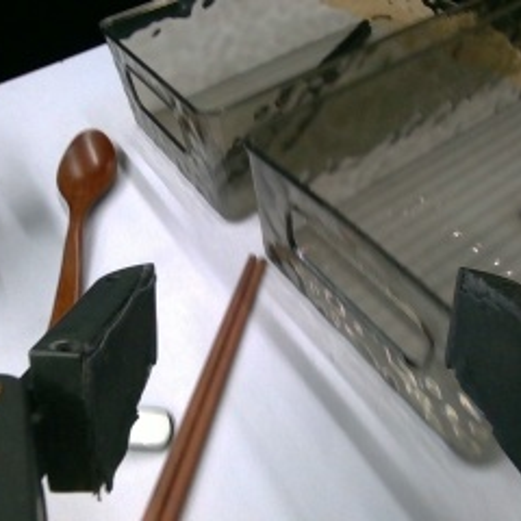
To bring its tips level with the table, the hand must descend 10.8 cm.
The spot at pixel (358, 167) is 1.9 cm above the table.
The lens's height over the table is 20.0 cm.
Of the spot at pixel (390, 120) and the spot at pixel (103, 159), the spot at pixel (103, 159) is lower.
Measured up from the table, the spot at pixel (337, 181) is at 1.7 cm.
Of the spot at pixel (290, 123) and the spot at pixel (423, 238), the spot at pixel (290, 123) is higher.
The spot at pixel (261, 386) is 0.0 cm above the table.
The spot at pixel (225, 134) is 6.2 cm above the table.
